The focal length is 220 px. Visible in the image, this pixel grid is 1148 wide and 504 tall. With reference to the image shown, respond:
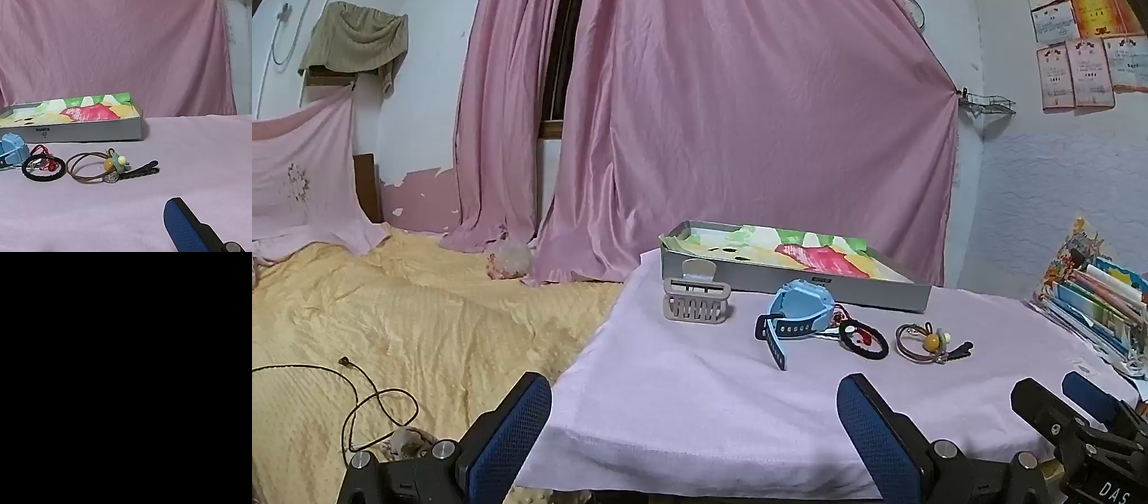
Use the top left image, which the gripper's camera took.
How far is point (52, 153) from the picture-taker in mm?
320

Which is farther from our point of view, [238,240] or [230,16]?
[230,16]

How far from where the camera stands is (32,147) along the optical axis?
0.340 m

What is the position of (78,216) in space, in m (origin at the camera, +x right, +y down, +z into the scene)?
(-0.041, 0.083, 0.188)

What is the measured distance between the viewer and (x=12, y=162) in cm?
26.6

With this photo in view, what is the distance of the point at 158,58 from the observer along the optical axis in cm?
117.9

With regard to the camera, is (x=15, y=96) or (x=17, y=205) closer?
(x=17, y=205)

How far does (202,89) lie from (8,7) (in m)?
1.189

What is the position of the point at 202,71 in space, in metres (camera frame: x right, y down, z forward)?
(0.454, -0.309, 1.205)

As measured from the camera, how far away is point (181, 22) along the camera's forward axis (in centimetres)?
114.2

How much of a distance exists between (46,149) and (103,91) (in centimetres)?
90.7

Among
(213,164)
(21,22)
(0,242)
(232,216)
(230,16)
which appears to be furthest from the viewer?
(230,16)

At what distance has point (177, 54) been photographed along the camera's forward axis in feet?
3.862

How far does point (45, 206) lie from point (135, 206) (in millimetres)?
88

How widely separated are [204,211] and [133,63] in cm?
106.9

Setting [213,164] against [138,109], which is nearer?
[213,164]

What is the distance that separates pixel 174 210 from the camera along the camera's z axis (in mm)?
102

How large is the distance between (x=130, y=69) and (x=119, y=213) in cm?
105.8

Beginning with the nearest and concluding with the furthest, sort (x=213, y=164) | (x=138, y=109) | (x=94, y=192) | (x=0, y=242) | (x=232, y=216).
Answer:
(x=0, y=242), (x=232, y=216), (x=94, y=192), (x=213, y=164), (x=138, y=109)

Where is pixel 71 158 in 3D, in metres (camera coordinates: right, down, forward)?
(-0.075, 0.045, 0.300)

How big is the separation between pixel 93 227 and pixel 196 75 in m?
1.159

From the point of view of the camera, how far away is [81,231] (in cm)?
16.8

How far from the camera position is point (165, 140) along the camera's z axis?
1.220ft
